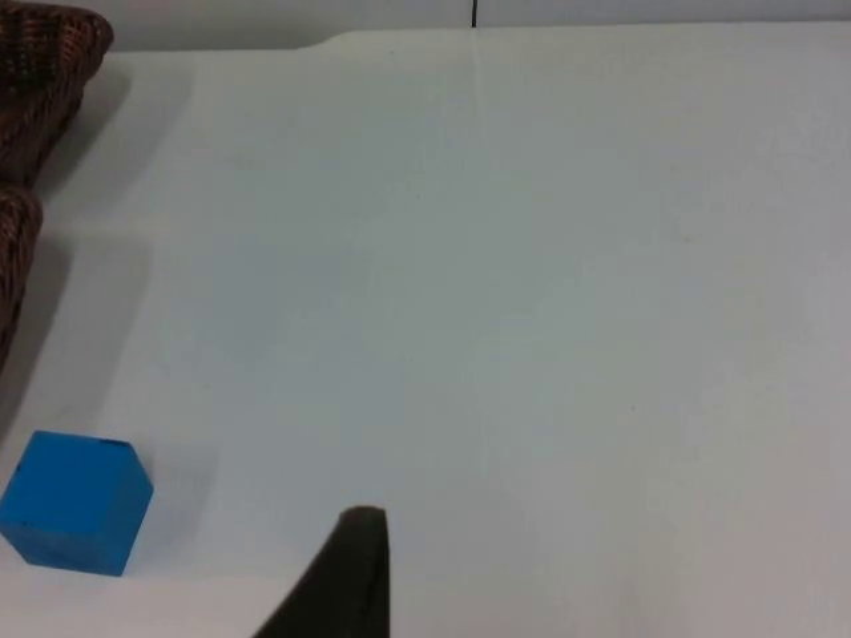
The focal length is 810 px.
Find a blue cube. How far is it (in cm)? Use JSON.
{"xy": [75, 501], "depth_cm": 37.8}
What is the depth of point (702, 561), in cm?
40.9
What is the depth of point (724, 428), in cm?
45.8
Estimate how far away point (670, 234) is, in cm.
55.7
